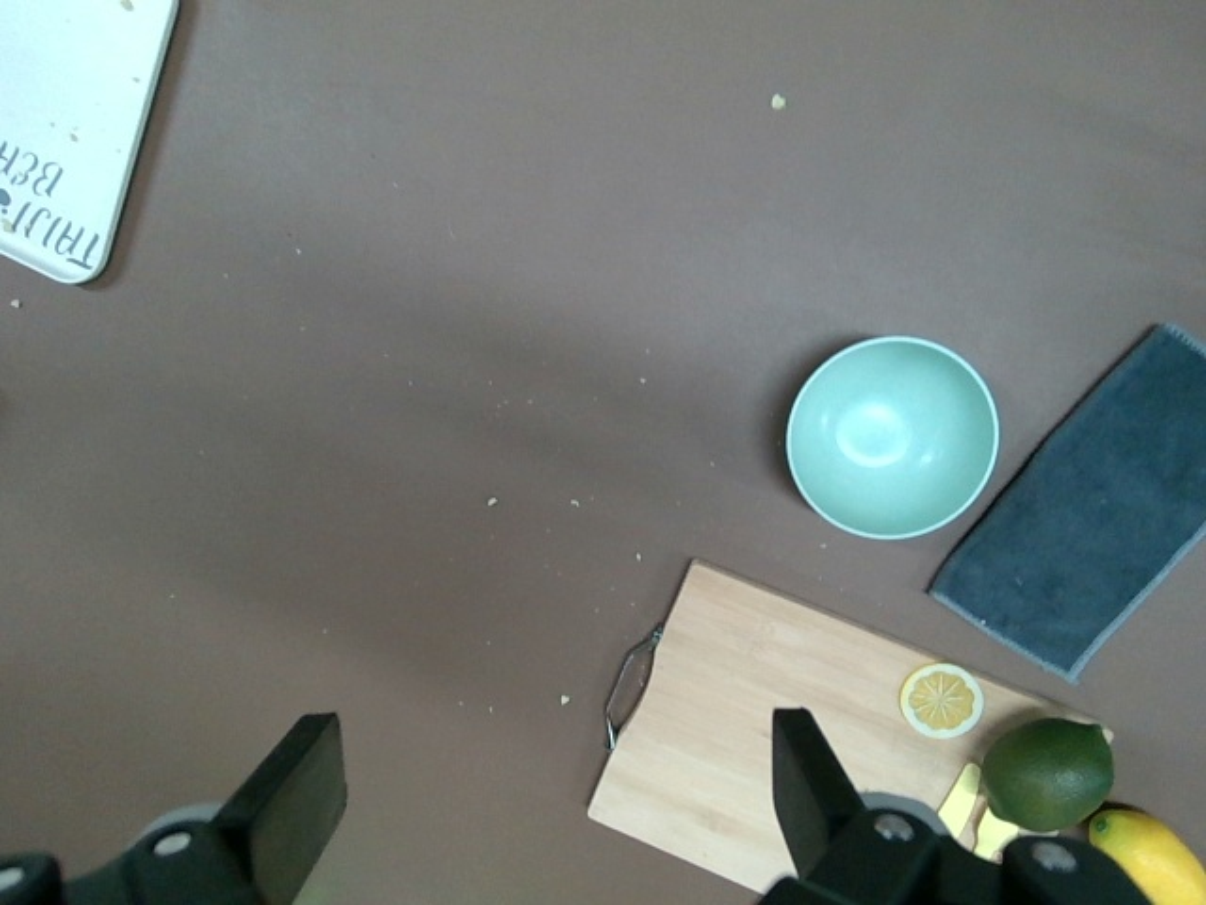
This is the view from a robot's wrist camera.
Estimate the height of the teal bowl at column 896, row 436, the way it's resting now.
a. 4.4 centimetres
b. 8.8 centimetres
a.
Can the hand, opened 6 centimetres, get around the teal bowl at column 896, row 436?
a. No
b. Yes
a.
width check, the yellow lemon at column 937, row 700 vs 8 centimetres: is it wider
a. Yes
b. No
b.
